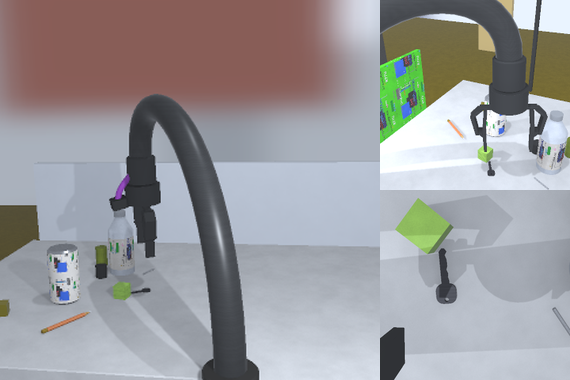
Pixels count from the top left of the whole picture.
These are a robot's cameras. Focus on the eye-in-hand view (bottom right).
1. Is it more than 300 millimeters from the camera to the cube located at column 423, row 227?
No.
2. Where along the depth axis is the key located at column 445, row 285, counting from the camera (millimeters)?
195 millimeters.
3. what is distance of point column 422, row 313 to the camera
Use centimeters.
20.4 centimeters.
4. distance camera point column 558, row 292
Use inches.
7.9 inches.
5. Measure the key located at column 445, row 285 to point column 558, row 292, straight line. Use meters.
0.111 meters.
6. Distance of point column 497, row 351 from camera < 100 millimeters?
No.
